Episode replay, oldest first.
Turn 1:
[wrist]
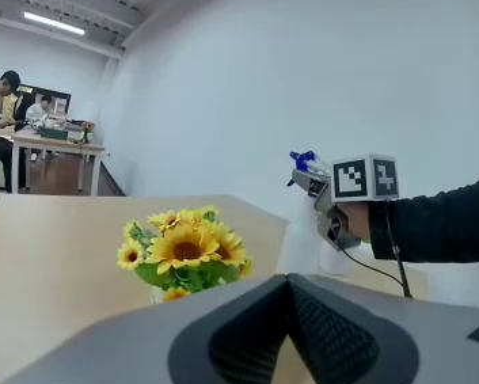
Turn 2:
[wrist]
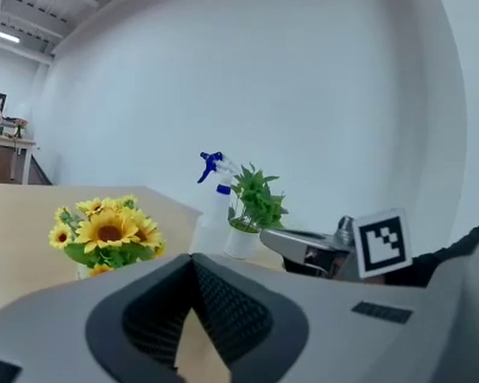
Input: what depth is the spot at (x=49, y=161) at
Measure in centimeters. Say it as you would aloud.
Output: one hundred seventy-seven centimetres
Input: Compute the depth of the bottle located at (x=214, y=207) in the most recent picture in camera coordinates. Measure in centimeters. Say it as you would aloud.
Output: forty centimetres
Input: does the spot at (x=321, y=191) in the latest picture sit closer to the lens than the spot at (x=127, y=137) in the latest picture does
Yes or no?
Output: yes
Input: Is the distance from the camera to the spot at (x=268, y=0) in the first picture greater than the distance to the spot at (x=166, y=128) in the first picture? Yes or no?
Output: no
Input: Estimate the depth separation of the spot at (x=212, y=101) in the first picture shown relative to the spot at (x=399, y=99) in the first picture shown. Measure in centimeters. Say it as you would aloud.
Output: eighty centimetres
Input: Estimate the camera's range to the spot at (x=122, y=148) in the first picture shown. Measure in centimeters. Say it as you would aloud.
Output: two hundred eighty-nine centimetres
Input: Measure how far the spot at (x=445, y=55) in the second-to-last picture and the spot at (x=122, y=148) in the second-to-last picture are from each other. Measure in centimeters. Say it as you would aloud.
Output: three hundred fifty centimetres
